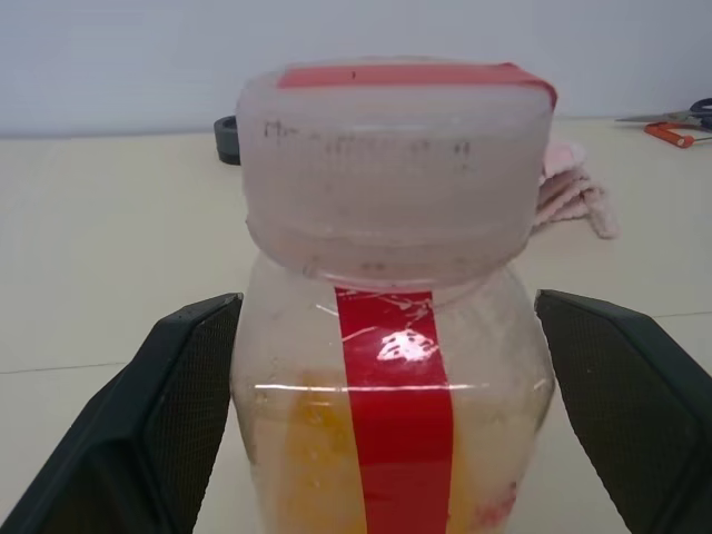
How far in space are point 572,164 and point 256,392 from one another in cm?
33.4

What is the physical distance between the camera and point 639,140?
504 millimetres

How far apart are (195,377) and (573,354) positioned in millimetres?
70

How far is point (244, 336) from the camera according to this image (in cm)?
7.3

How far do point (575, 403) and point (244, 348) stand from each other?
2.47 inches

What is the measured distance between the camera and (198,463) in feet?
0.230

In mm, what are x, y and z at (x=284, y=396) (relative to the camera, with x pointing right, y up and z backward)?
(-11, -18, -63)

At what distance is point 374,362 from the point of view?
66mm

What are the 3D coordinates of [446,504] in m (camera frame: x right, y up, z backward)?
(0.014, -0.039, -0.072)

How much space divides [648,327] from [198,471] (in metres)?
0.076

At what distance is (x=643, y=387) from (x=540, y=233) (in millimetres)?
281

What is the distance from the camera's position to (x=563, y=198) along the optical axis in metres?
0.333

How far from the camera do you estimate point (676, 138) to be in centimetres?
49.3

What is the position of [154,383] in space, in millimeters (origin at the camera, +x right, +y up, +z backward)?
(-29, -16, -62)

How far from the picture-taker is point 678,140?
1.613 ft

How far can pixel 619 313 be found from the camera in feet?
0.245

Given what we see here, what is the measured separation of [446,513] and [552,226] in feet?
0.999

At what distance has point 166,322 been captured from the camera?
0.242 ft
